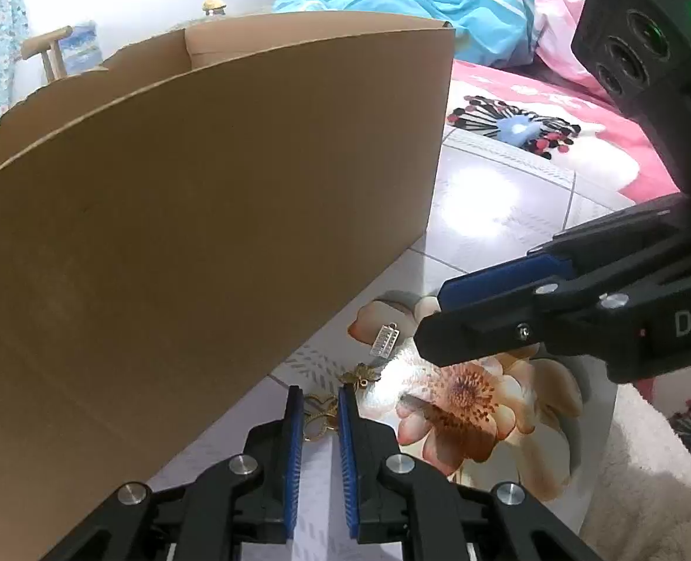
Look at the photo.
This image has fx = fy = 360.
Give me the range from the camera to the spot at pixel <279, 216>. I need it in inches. The spot at pixel <279, 216> sits about 3.6 in away.
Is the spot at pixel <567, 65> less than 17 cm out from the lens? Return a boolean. false
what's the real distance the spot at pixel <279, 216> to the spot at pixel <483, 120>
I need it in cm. Approximately 26.7 cm.
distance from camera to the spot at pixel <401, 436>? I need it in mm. Estimated at 119 mm.
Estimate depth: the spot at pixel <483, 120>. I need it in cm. Around 28.1 cm.
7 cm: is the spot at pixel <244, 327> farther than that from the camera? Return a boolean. true
